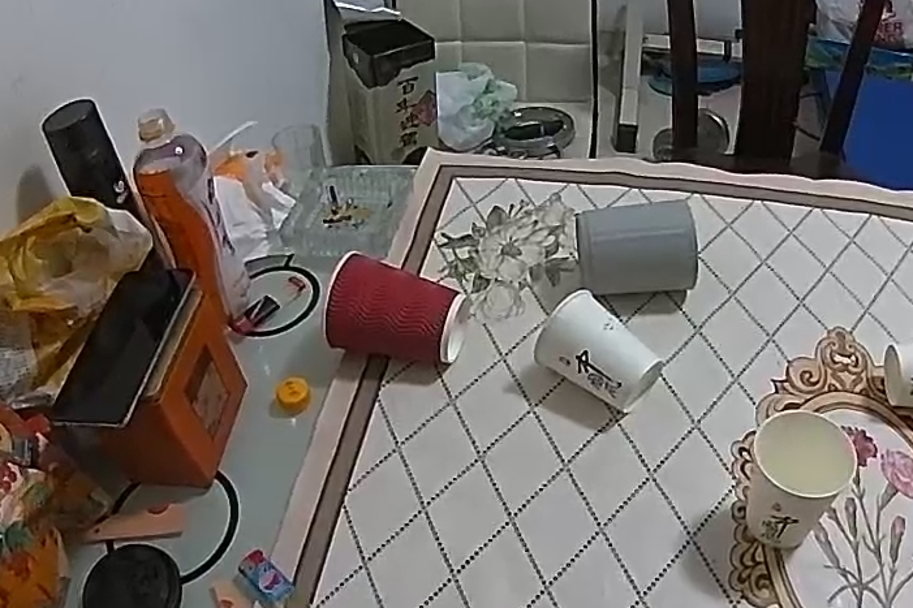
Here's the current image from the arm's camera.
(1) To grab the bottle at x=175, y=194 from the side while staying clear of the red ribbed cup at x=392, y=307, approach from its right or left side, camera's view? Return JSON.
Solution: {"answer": "left"}
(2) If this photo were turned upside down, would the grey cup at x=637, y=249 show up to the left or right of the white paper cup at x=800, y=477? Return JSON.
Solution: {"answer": "right"}
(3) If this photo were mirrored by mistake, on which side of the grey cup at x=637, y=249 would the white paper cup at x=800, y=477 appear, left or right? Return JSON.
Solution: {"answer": "left"}
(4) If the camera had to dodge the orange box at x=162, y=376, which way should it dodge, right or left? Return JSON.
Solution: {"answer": "right"}
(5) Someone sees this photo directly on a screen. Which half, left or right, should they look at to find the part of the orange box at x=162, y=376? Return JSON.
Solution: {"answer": "left"}
